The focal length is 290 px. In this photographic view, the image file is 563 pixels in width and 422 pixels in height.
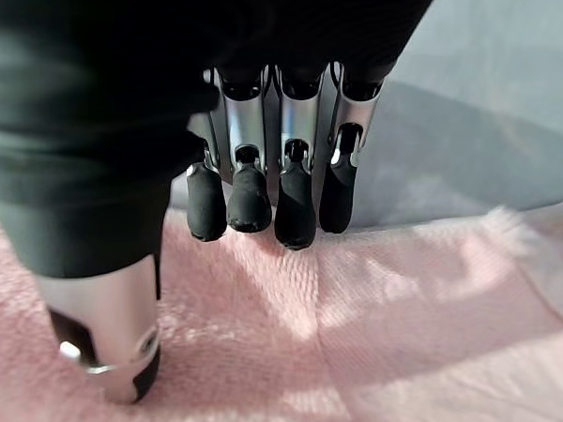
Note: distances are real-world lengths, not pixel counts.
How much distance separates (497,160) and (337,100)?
0.429 ft

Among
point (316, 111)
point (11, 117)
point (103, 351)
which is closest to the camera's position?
point (11, 117)

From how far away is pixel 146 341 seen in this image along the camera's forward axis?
0.277 ft

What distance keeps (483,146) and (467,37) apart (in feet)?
0.202

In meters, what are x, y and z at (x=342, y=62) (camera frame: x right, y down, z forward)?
(0.018, -0.044, 0.090)

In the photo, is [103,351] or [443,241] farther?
[443,241]

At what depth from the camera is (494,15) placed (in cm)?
16.4

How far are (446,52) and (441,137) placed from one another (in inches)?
1.76

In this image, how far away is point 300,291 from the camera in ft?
0.404

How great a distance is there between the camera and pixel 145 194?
0.200 ft

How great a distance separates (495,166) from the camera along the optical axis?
0.189 m

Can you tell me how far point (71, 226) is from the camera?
0.057 m

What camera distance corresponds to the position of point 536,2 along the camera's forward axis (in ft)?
0.538

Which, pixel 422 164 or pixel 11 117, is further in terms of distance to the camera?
pixel 422 164

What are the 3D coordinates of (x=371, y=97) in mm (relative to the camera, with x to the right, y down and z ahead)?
(35, -45, 120)

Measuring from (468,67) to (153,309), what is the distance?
7.79 inches

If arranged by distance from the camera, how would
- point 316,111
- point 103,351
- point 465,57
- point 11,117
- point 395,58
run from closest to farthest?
point 11,117 → point 103,351 → point 395,58 → point 316,111 → point 465,57

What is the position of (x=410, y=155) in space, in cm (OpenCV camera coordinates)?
(7.6, -3.3, 18.0)

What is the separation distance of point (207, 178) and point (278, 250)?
1.70 inches

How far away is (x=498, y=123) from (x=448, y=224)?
2.58 inches

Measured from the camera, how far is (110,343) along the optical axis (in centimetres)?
7.7

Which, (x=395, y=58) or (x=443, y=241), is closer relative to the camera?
(x=395, y=58)

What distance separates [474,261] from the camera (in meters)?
0.171
